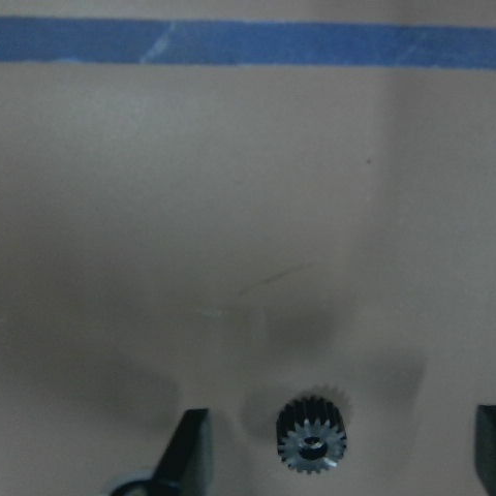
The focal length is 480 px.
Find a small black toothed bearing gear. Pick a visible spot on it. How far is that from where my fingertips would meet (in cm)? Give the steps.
Where the fingertips would meet: pixel (340, 421), depth ≈ 16.0 cm
Small black toothed bearing gear: pixel (311, 426), depth ≈ 14.6 cm
Forward = object depth - fingertip depth = 14.6 - 16.0 = -1.4 cm
Right of the fingertips ≈ -1.0 cm
Down from the fingertips ≈ -0.4 cm
Total distance = sqrt(forward^2 + right^2 + down^2) = sqrt((-1.4)^2 + (-1.0)^2 + (-0.4)^2) = 1.8 cm
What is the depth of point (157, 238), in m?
0.13
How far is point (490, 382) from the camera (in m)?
0.16
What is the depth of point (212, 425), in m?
0.15
